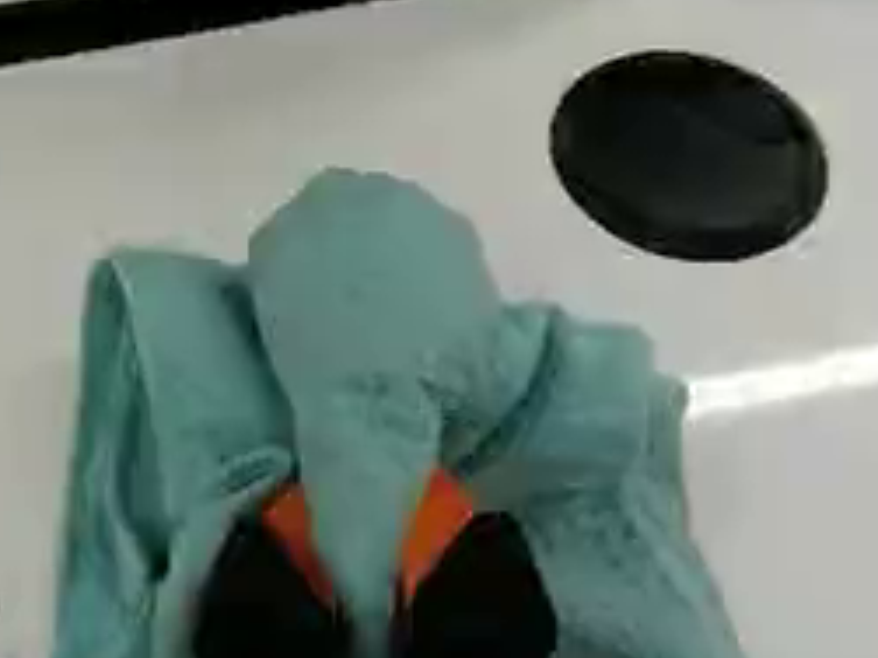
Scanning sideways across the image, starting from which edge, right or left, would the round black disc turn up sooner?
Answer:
right
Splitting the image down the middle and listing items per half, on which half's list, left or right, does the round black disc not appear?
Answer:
left
